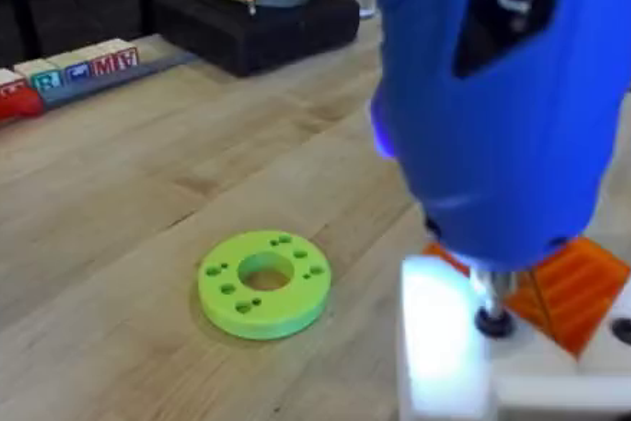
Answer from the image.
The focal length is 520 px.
Input: How far should the jaws open to grab the bright green disc?
Output: 3.3 inches
Input: What distance is the bright green disc from the camera at?
Output: 12.9 inches
